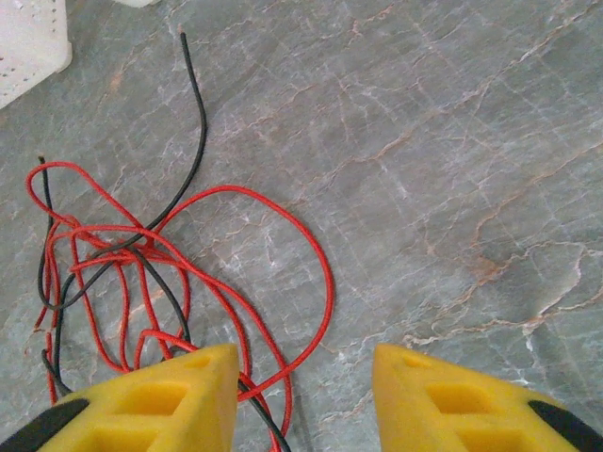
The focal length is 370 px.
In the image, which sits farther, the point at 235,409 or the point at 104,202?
the point at 104,202

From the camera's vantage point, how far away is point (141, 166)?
25.7cm

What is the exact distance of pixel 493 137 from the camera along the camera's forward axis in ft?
0.522

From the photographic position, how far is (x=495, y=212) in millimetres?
156

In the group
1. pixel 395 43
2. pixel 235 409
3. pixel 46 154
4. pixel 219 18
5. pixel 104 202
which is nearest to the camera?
pixel 235 409

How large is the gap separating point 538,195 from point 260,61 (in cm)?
16.5

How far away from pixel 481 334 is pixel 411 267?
0.040 meters

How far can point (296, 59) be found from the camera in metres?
0.208

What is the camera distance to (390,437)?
77 millimetres

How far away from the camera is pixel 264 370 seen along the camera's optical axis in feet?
0.647

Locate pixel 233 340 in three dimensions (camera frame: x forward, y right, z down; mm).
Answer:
(208, -41, 66)

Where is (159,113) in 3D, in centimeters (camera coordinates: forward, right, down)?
(25.4, -10.1, -7.6)

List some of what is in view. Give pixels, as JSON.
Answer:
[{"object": "tangled cables", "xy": [142, 252]}]

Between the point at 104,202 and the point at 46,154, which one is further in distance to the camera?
the point at 46,154

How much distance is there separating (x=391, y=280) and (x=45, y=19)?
32.0cm

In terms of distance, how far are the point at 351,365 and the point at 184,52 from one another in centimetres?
20.6

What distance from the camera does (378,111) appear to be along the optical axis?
18.4 centimetres

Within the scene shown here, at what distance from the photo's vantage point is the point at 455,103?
167 millimetres
